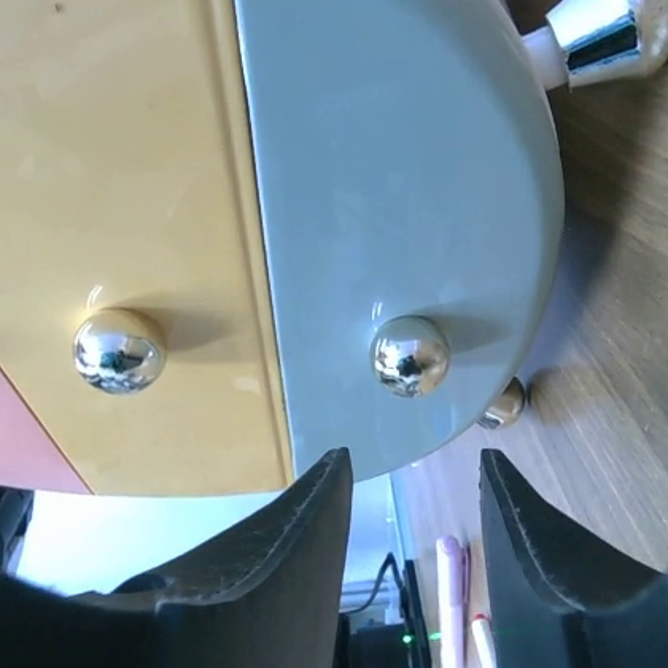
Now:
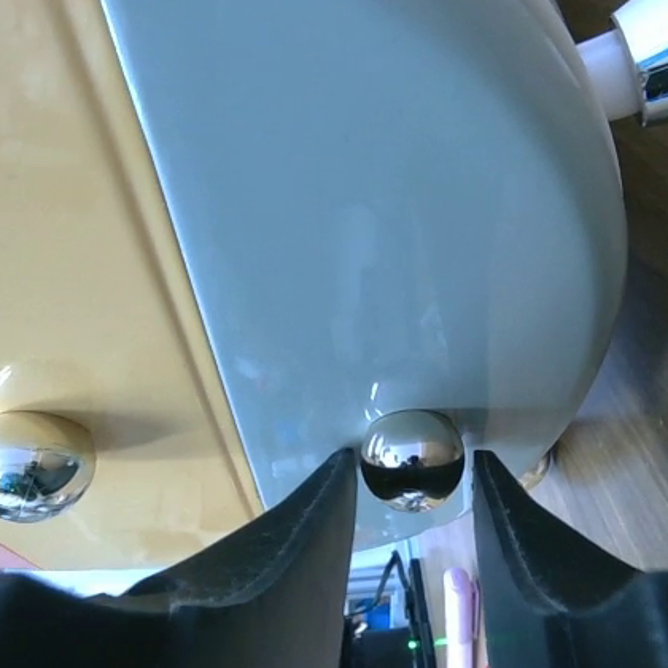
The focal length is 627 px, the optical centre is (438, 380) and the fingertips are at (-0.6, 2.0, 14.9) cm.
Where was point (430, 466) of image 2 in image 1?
[423, 363]
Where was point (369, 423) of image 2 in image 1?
[377, 333]
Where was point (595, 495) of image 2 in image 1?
[569, 434]
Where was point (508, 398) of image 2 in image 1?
[482, 310]
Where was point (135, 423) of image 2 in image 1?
[200, 322]
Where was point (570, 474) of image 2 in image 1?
[543, 414]
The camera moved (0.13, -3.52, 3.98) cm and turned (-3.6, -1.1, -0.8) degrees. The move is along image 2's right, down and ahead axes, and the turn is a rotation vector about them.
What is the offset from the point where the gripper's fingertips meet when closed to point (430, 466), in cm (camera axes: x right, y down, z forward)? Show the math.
In image 1: (423, 363)
Lens distortion: small
With the camera's turn undone = (423, 363) rotated by (3.6, 1.1, 0.8) degrees = (436, 323)
Disparity in y = 323 - 466 = -143 px
Pixels from centre = 323 - 380 = -57 px
Depth = (focal length × move down - pixels from centre × move ahead) / disparity = (627 × (-3.52) - (-57) × 3.98) / (-143) = (-2207.04 - (-226.86)) / (-143) = -1980.18 / (-143) = 13.8 cm
Right of the camera = (x - centre x) × depth / focal length = (430 - 438) × 13.8 / 627 = -0.2 cm
Down from the camera = (y - centre y) × depth / focal length = (466 - 380) × 13.8 / 627 = 1.9 cm
From the fingertips = (right, down, depth) - fingertips = (-0.2, 1.9, 13.8) - (-0.6, 2.0, 14.9) = (0.4, -0.1, -1.1) cm
Between the fingers? yes
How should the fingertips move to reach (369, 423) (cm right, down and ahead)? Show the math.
In image 1: (377, 333)
Lens distortion: small
With the camera's turn undone = (377, 333) rotated by (3.6, 1.1, 0.8) degrees = (390, 292)
Disparity in y = 292 - 423 = -131 px
Pixels from centre = 292 - 380 = -88 px
Depth = (focal length × move down - pixels from centre × move ahead) / disparity = (627 × (-3.52) - (-88) × 3.98) / (-131) = (-2207.04 - (-350.24)) / (-131) = -1856.8 / (-131) = 14.2 cm
Right of the camera = (x - centre x) × depth / focal length = (369 - 438) × 14.2 / 627 = -1.6 cm
Down from the camera = (y - centre y) × depth / focal length = (423 - 380) × 14.2 / 627 = 1.0 cm
From the fingertips = (right, down, depth) - fingertips = (-1.6, 1.0, 14.2) - (-0.6, 2.0, 14.9) = (-1.0, -1.0, -0.7) cm
Between the fingers? maybe
